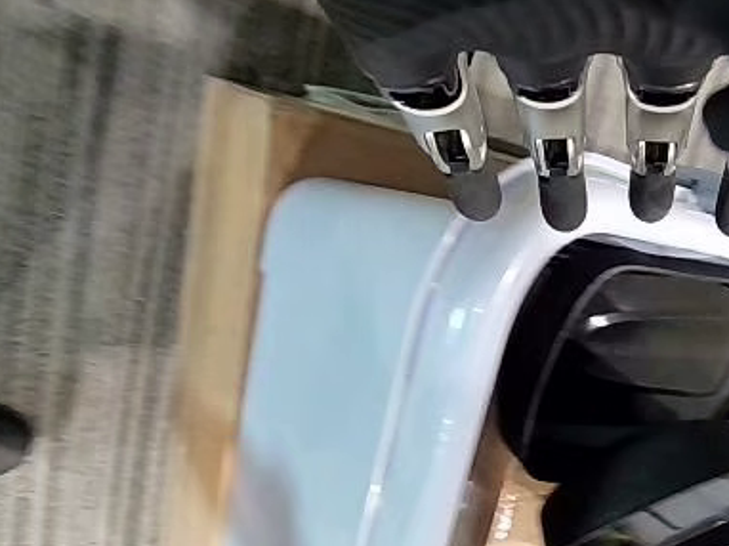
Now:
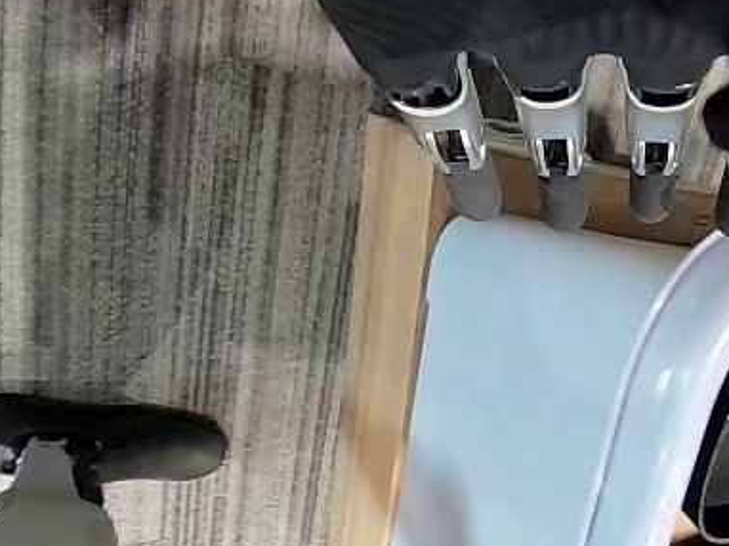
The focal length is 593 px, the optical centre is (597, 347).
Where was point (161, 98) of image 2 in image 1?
out of view
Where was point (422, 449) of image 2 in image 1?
[255, 430]
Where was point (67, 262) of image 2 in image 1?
out of view
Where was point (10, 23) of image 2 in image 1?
out of view
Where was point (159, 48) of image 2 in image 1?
out of view
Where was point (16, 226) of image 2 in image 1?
out of view
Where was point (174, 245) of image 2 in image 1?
out of view
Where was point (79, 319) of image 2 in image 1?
out of view
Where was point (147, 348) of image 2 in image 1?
out of view
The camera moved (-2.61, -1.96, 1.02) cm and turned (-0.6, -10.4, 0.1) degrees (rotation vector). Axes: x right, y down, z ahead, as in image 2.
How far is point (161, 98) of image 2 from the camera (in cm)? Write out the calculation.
In image 1: out of view, so can't triangulate
Estimated depth ≈ 45.8 cm
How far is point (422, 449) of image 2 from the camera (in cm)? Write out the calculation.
In image 1: (255, 430)
Lens distortion: small
Without the rotation = (255, 430) rotated by (0.6, 10.4, -0.1) degrees = (387, 418)
Disparity in x = 387 − 422 = -35 px
Pixels from centre = 387 − 597 = -210 px
Depth = (focal length × move right − pixels from centre × move ahead) / disparity = (593 × (-2.61) − (-210) × 1.02) / (-35) = (-1547.73 − (-214.2)) / (-35) = -1333.53 / (-35) = 38.1 cm
